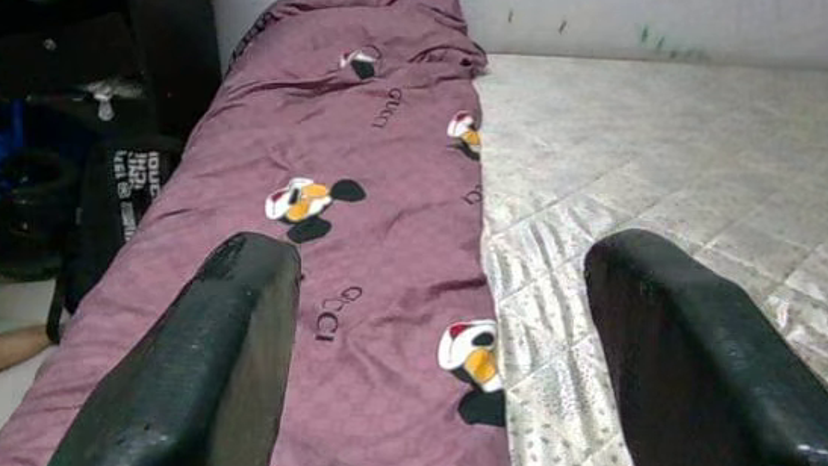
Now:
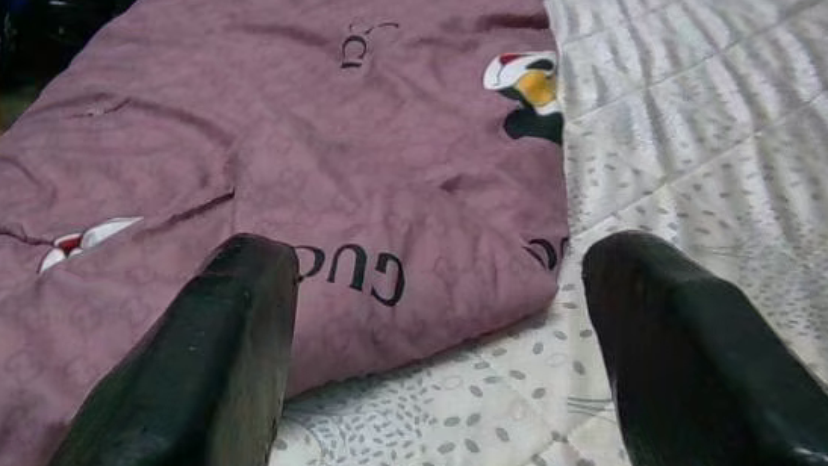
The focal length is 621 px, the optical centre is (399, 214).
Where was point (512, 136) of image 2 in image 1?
[466, 422]
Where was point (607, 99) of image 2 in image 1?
[538, 363]
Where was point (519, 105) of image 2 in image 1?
[469, 387]
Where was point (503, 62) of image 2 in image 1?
[453, 335]
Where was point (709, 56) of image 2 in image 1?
hidden
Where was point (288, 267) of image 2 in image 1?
on the gripper
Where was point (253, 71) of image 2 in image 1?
hidden
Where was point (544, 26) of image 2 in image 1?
[483, 284]
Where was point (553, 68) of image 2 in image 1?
[493, 340]
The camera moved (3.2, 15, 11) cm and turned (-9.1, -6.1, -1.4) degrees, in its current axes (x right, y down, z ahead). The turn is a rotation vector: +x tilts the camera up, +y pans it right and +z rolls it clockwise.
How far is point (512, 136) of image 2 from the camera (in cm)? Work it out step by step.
Same point in image 1: (466, 422)
Lens distortion: small
With the camera's turn undone = (466, 422) rotated by (9.1, 6.1, 1.4) degrees = (526, 322)
Disparity in y = 322 − 136 = 186 px
Pixels from centre = 322 − 214 = 108 px
Depth = (focal length × move down − pixels from centre × move ahead) ÷ disparity = (621 × 15 − 108 × 11) ÷ 186 = (9315 − 1188) ÷ 186 = 8127 ÷ 186 = 43.7 cm
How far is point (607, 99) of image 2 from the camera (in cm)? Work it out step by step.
Same point in image 1: (538, 363)
Lens distortion: small
With the camera's turn undone = (538, 363) rotated by (9.1, 6.1, 1.4) degrees = (602, 269)
Disparity in y = 269 − 99 = 170 px
Pixels from centre = 269 − 214 = 55 px
Depth = (focal length × move down − pixels from centre × move ahead) ÷ disparity = (621 × 15 − 55 × 11) ÷ 170 = (9315 − 605) ÷ 170 = 8710 ÷ 170 = 51.2 cm
